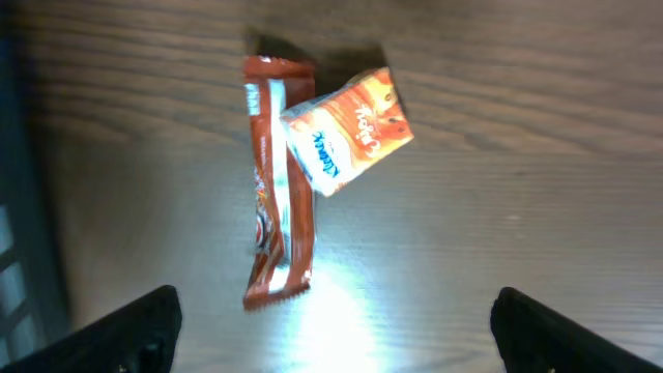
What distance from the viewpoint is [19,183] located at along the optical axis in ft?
0.706

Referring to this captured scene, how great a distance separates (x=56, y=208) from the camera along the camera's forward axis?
0.243 m

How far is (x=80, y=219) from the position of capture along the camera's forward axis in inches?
9.70

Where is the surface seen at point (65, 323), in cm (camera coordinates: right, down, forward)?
(-20.9, 10.7, 26.0)

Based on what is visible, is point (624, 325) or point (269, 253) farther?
point (624, 325)

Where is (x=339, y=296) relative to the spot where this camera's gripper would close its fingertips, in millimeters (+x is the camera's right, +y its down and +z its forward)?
(5, 56, 180)

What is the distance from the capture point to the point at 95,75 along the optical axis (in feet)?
0.735

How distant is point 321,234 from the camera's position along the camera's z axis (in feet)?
0.856

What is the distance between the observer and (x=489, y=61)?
238 mm

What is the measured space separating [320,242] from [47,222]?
20.3 cm

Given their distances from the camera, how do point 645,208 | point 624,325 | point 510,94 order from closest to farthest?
1. point 510,94
2. point 645,208
3. point 624,325

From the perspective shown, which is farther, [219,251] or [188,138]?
[219,251]

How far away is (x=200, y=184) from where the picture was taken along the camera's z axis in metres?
0.246

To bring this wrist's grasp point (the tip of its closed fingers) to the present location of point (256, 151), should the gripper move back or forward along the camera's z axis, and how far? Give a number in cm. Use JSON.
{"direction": "forward", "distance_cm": 12.2}

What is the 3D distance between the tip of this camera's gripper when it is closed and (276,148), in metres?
0.135

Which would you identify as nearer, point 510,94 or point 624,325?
point 510,94

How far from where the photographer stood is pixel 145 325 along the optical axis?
0.263ft

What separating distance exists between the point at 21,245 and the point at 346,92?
22.5 cm

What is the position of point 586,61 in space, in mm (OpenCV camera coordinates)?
(184, -91, 242)

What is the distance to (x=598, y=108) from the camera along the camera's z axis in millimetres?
251

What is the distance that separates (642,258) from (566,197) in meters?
0.096

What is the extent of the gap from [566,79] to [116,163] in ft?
1.088

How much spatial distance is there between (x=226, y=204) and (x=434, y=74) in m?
0.178

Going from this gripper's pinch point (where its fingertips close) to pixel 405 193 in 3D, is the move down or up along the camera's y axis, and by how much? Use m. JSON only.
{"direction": "up", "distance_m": 0.029}

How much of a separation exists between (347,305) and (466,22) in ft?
0.757

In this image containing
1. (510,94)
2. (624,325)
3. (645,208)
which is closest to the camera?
(510,94)

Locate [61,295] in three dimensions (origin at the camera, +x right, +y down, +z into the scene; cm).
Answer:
(-21.2, 8.5, 25.9)
